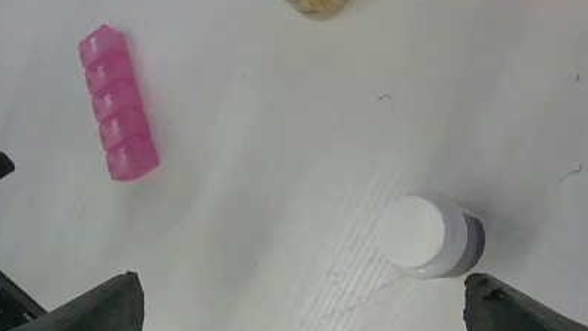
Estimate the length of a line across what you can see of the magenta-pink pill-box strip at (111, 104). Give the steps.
Actual size ≈ 4.4 cm
Endpoints: (93, 109), (140, 97)
Size in the image = √((140 - 93)² + (109 - 97)²) = 49 px
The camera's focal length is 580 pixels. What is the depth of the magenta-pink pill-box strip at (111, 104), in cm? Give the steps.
Depth = focal length × actual size / size in the image = 580 × 4.4 / 49 = 52.1 cm
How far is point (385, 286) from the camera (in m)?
0.395
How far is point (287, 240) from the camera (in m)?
0.433
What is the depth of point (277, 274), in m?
0.435
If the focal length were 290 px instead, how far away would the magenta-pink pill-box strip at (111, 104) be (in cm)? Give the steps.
Depth = focal length × actual size / size in the image = 290 × 4.4 / 49 = 26.0 cm
